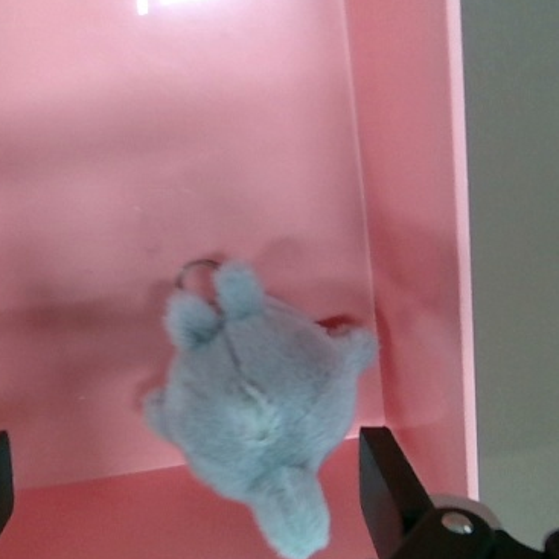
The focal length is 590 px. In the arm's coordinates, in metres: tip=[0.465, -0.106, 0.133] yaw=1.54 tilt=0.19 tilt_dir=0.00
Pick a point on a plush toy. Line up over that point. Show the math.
Plush toy: at (256, 404)
Going straight down, the gripper lands at: (197, 263)
Error right in the image: about 0.024 m
Error up in the image: about -0.037 m
Image right, in the arm's axes = (cos(yaw), sin(yaw)) = (cos(1.54), sin(1.54)) = (0.031, 1.000)
Image up, in the arm's axes = (-sin(yaw), cos(yaw)) = (-1.000, 0.031)
Move = error right * image right + error up * image up = 0.024 * (0.031, 1.000) + (-0.037) * (-1.000, 0.031) = (0.038, 0.023) m
Goal = tip + move = (0.465, -0.106) + (0.038, 0.023) = (0.503, -0.083) m
Distance to move = sqrt(0.038^2 + 0.023^2) = 0.044 m
Lined up before the move (within 0.02 m)? 0.044 >= 0.02, so no
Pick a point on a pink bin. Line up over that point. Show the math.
Pink bin: at (35, 81)
Going straight down, the gripper lands at: (197, 263)
Error right in the image: about -0.072 m
Error up in the image: about 0.089 m
Image right, in the arm's axes = (cos(yaw), sin(yaw)) = (cos(1.54), sin(1.54)) = (0.031, 1.000)
Image up, in the arm's axes = (-sin(yaw), cos(yaw)) = (-1.000, 0.031)
Move = error right * image right + error up * image up = -0.072 * (0.031, 1.000) + 0.089 * (-1.000, 0.031) = (-0.091, -0.069) m
Goal = tip + move = (0.465, -0.106) + (-0.091, -0.069) = (0.374, -0.175) m
Distance to move = sqrt((-0.091)^2 + (-0.069)^2) = 0.114 m
Lined up before the move (within 0.02 m)? 0.114 >= 0.02, so no
